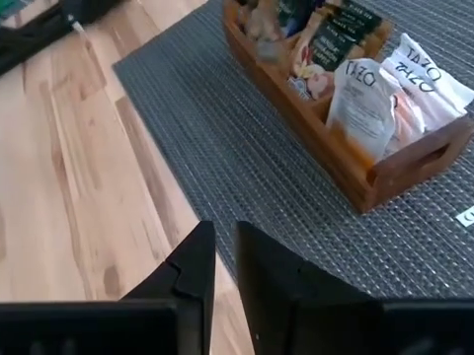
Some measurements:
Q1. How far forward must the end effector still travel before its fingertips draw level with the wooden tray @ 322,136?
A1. 14.2 cm

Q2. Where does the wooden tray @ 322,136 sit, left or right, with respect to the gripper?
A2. right

